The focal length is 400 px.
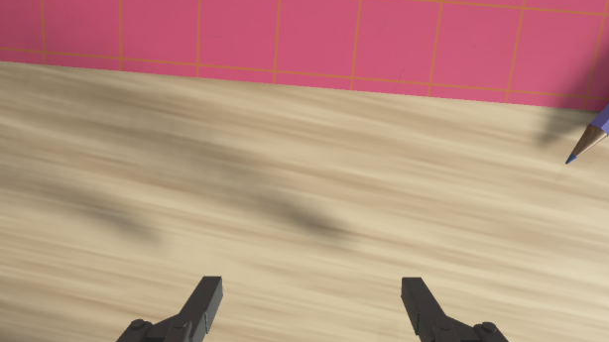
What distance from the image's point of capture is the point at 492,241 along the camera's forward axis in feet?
0.615

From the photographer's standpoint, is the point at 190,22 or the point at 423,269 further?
the point at 423,269

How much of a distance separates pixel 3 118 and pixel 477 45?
21.3cm

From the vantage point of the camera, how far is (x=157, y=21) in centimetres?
17.1

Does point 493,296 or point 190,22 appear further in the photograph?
point 493,296

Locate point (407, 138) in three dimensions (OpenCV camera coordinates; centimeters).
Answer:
(4.6, -1.5, 17.9)

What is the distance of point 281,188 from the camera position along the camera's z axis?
18.5 cm

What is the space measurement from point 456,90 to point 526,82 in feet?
0.097

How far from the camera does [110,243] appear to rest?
191mm

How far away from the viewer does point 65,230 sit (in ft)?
0.625

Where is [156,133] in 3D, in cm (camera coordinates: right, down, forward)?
(-6.7, -1.7, 18.1)

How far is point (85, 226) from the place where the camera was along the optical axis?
190 millimetres

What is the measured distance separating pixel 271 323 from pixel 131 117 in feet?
0.391

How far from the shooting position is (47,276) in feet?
0.641

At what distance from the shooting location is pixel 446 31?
0.556 feet

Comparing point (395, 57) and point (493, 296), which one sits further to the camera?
point (493, 296)

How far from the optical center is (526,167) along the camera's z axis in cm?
18.1

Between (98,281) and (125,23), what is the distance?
12.3cm

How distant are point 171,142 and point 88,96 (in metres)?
0.041

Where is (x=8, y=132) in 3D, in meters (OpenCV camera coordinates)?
(-0.136, -0.018, 0.182)

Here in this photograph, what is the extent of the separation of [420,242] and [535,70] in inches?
3.54
